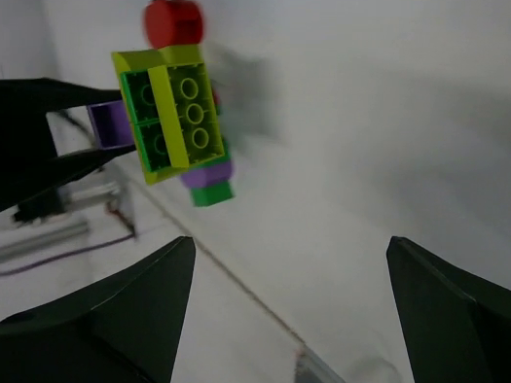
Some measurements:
If a scanner bar swept this photo starting at its right side, which would it pass over later, the green lego seen at column 206, row 196 or the purple brick seen at column 109, row 119?
=> the purple brick
If someone said the camera shows the green lego seen at column 206, row 196 on the gripper's right, would you disagree or agree?
=> disagree
Starting from the centre of the picture, which direction leads toward the purple brick seen at column 109, row 119, left or right?
=> left
